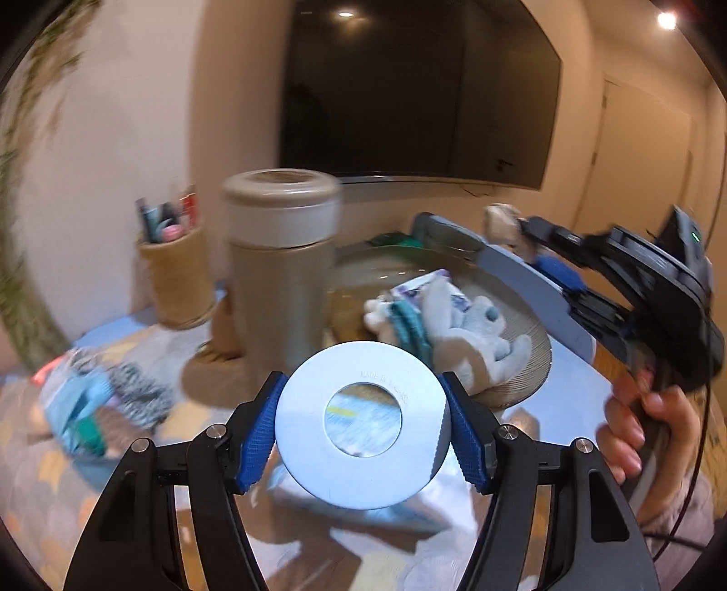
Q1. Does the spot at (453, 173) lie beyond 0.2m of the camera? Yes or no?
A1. yes

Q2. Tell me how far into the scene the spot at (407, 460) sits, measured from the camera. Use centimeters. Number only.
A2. 8.5

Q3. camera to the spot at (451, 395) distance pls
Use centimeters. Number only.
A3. 9.4

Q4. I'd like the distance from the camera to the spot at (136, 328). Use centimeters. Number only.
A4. 28.1

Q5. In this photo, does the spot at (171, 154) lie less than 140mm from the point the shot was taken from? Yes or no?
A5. no

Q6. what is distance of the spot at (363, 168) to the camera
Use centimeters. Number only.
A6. 31.2

